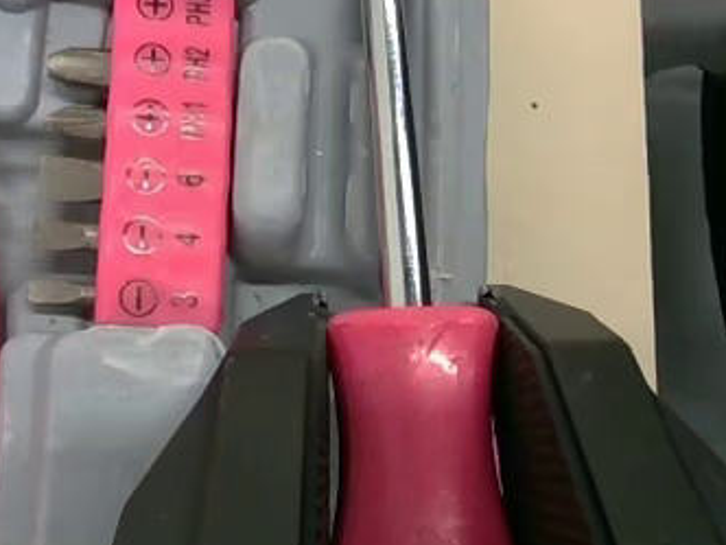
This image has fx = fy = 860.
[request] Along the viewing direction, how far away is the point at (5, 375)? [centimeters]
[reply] Depth: 10.2 cm.
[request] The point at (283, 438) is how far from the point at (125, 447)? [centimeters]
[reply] Around 3.7 cm.
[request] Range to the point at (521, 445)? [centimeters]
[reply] 8.1 cm or so.
